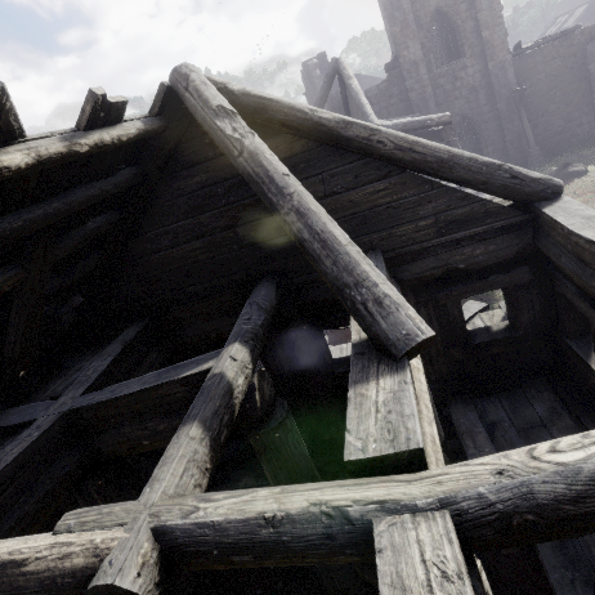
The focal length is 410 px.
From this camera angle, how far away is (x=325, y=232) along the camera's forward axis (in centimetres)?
383

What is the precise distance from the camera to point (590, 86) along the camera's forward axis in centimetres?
2418

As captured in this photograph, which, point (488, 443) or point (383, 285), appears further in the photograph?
point (488, 443)

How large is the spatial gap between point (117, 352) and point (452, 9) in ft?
87.1

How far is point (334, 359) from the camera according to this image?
311 inches

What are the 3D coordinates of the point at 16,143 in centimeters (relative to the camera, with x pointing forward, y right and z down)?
(333, -235, -129)

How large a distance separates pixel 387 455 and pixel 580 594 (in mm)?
3416

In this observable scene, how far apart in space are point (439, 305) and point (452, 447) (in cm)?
220

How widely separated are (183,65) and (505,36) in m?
25.1

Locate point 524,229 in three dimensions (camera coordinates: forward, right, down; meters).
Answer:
(5.97, 3.25, -0.98)

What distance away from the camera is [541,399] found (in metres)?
6.73

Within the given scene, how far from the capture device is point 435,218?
5.93 metres

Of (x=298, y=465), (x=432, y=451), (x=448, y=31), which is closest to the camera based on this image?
(x=432, y=451)

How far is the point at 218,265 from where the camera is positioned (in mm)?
6686

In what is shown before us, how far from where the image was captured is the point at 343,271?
3657 mm

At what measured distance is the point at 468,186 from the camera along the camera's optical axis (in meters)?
5.69

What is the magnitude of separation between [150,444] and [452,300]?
15.6ft

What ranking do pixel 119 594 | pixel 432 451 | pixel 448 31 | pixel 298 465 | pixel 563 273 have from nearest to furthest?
pixel 119 594 < pixel 432 451 < pixel 298 465 < pixel 563 273 < pixel 448 31

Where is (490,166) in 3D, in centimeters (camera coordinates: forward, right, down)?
(547, 255, -174)

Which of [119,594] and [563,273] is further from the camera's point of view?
[563,273]

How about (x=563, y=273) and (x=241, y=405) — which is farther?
(x=563, y=273)

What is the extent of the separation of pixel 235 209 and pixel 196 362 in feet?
8.81

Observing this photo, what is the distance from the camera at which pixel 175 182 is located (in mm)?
6235
